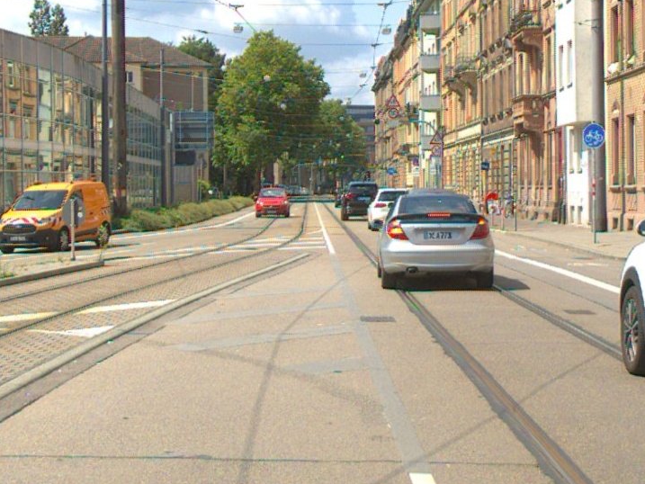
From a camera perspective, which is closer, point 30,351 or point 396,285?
point 30,351

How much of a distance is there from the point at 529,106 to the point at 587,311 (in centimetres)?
4235

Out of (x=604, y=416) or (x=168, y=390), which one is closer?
(x=604, y=416)

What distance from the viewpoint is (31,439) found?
28.8ft

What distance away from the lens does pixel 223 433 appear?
9033 mm

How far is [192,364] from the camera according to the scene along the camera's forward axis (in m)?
12.3

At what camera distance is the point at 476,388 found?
11.0 meters

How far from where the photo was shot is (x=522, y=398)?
10463mm

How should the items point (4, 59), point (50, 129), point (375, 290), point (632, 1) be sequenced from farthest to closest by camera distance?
1. point (50, 129)
2. point (4, 59)
3. point (632, 1)
4. point (375, 290)

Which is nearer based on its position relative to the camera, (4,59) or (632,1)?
(632,1)

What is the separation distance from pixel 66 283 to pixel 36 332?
7.72 meters

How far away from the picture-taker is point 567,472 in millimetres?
7844

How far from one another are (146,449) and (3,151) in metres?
47.0

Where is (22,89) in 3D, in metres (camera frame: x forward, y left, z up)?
(55.89, 11.59, 5.60)

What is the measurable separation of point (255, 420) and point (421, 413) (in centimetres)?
118

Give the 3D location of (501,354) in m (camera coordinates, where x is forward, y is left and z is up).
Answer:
(13.11, -1.61, -0.95)

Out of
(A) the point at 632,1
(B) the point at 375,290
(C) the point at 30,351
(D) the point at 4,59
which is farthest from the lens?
(D) the point at 4,59

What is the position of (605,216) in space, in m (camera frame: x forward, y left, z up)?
(43.90, -8.55, 0.75)

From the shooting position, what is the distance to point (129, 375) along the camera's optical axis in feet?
37.9

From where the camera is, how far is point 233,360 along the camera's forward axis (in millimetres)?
12718

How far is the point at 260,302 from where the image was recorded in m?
18.8

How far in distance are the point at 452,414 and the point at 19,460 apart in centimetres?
304

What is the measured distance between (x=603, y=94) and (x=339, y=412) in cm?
3526
